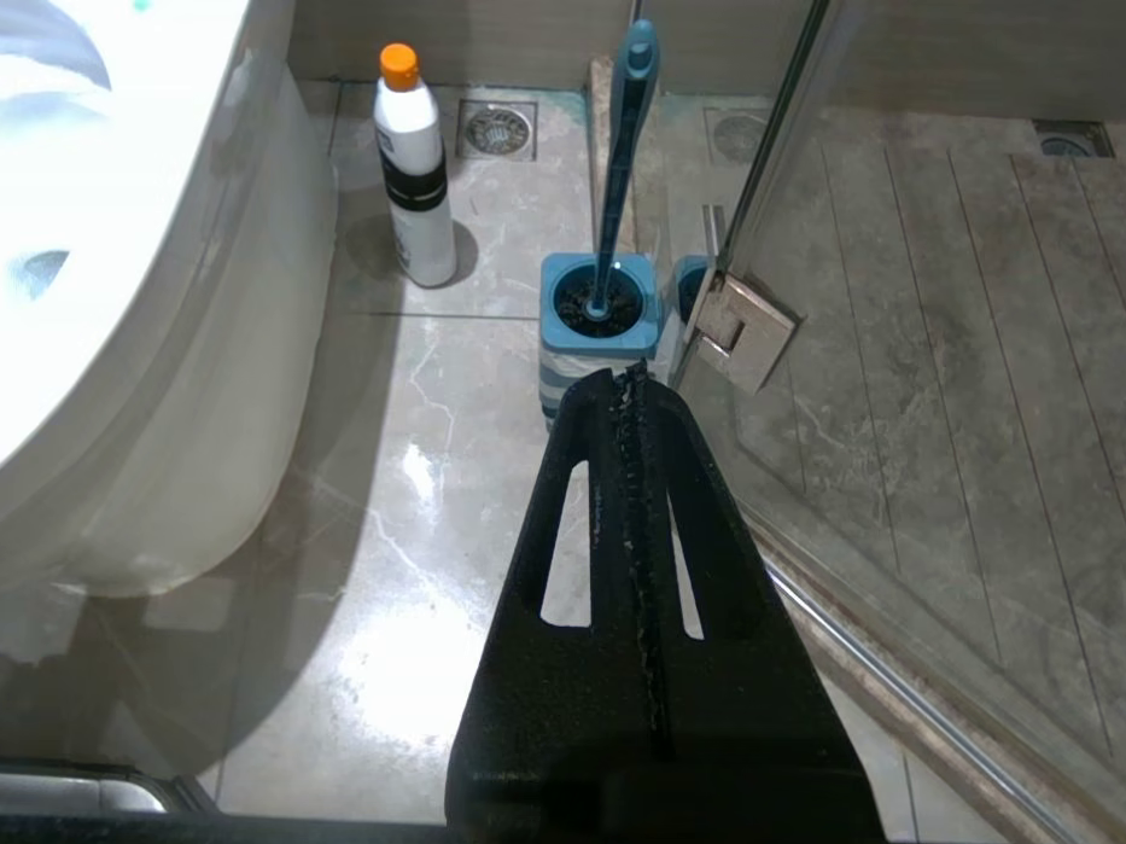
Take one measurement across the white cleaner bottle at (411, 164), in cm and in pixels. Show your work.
True size ≈ 5.5 cm
Edges: (382, 169), (443, 160)
Size in pixels = sqrt((443 - 382)^2 + (169 - 160)^2) = 62 px
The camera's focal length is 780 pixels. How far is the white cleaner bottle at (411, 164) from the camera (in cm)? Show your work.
Distance = focal length * true size / size in pixels = 780 * 5.5 / 62 = 69.2 cm
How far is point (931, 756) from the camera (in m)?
0.633
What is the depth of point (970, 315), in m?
0.378
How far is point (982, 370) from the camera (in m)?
0.398
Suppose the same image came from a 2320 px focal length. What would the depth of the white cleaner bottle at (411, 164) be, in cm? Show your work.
Distance = focal length * true size / size in pixels = 2320 * 5.5 / 62 = 205.8 cm
